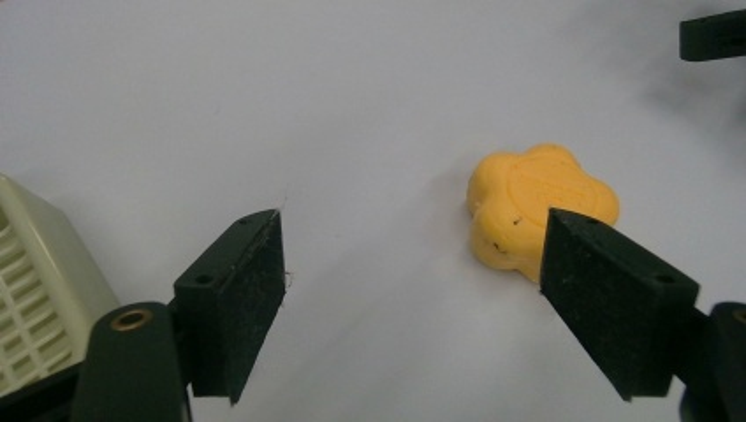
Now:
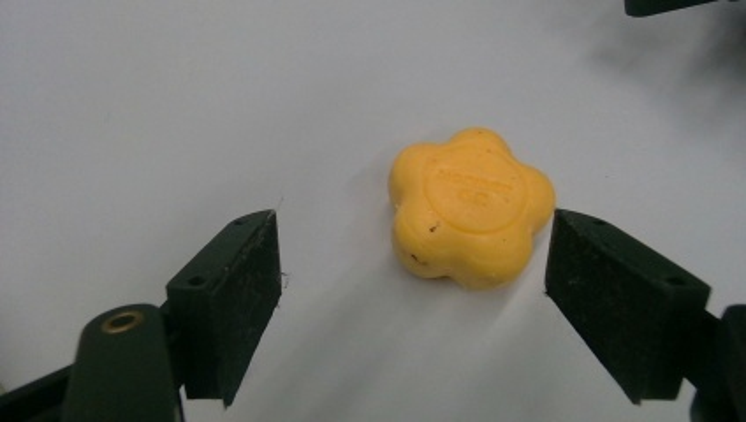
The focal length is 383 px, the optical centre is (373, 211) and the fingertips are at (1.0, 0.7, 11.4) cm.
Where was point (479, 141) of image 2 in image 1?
[554, 154]
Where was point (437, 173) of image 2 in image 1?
[518, 177]
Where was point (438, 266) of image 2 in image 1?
[516, 256]
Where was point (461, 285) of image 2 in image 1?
[529, 278]
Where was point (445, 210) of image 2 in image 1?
[526, 208]
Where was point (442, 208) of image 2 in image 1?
[523, 206]
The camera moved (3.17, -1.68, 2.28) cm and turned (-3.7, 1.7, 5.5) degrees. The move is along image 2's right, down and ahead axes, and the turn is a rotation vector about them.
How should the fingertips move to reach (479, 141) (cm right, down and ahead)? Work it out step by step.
In image 1: (554, 154)
Lens distortion: small
Without the rotation = (554, 154) rotated by (3.7, -1.7, -5.5) degrees = (535, 113)
Shift in x = 535 − 479 = 56 px
Pixels from centre = 535 − 373 = 162 px
Depth = (focal length × move right − pixels from centre × move ahead) ÷ shift = (383 × 3.17 − 162 × 2.28) ÷ 56 = (1214.11 − 369.36) ÷ 56 = 844.75 ÷ 56 = 15.1 cm
Right of the camera = (x − centre x) × depth ÷ focal length = (479 − 373) × 15.1 ÷ 383 = 4.2 cm
Down from the camera = (y − centre y) × depth ÷ focal length = (141 − 211) × 15.1 ÷ 383 = -2.8 cm
Offset = (right, down, depth) − fingertips = (4.2, -2.8, 15.1) − (1.0, 0.7, 11.4) = (3.2, -3.5, 3.7) cm
Would the fingertips close on that exact spot? no
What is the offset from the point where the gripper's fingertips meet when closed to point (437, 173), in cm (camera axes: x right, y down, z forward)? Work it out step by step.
In image 1: (518, 177)
Lens distortion: small
Without the rotation = (518, 177) rotated by (3.7, -1.7, -5.5) degrees = (501, 139)
Shift in x = 501 − 437 = 64 px
Pixels from centre = 501 − 373 = 128 px
Depth = (focal length × move right − pixels from centre × move ahead) ÷ shift = (383 × 3.17 − 128 × 2.28) ÷ 64 = (1214.11 − 291.84) ÷ 64 = 922.27 ÷ 64 = 14.4 cm
Right of the camera = (x − centre x) × depth ÷ focal length = (437 − 373) × 14.4 ÷ 383 = 2.4 cm
Down from the camera = (y − centre y) × depth ÷ focal length = (173 − 211) × 14.4 ÷ 383 = -1.4 cm
Offset = (right, down, depth) − fingertips = (2.4, -1.4, 14.4) − (1.0, 0.7, 11.4) = (1.4, -2.1, 3.0) cm
Would the fingertips close on that exact spot? no
